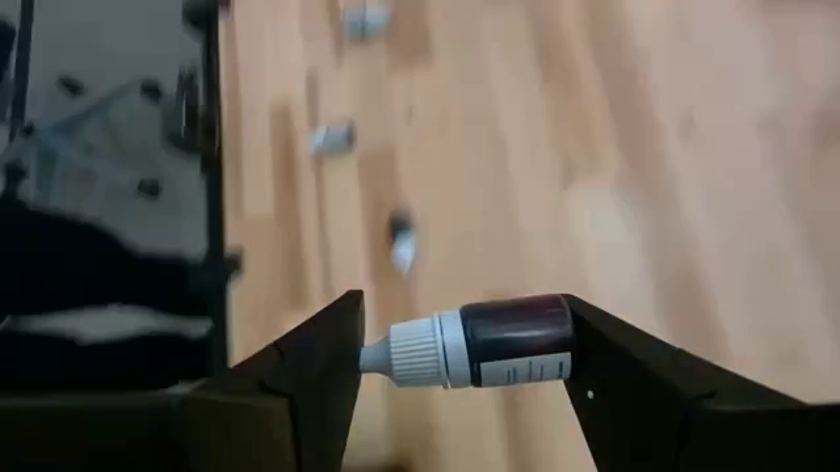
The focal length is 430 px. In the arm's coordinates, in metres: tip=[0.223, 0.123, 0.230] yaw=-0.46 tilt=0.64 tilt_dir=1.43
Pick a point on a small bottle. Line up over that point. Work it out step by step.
Small bottle: at (494, 342)
Going straight down, the gripper lands at: (463, 310)
Gap right in the picture ≈ 0.008 m
Gap up in the picture ≈ -0.008 m
Picture right, in the arm's axes = (cos(yaw), sin(yaw)) = (cos(-0.46), sin(-0.46)) = (0.896, -0.444)
Picture up, in the arm's axes = (-sin(yaw), cos(yaw)) = (0.444, 0.896)
Move = gap right × picture right + gap up × picture up = 0.008 × (0.896, -0.444) + (-0.008) × (0.444, 0.896) = (0.004, -0.011) m
Goal = tip + move = (0.223, 0.123) + (0.004, -0.011) = (0.227, 0.112) m
Distance to move = √(0.004² + (-0.011)²) = 0.012 m
Already lined up (within 0.02 m)? 0.012 < 0.02, so yes
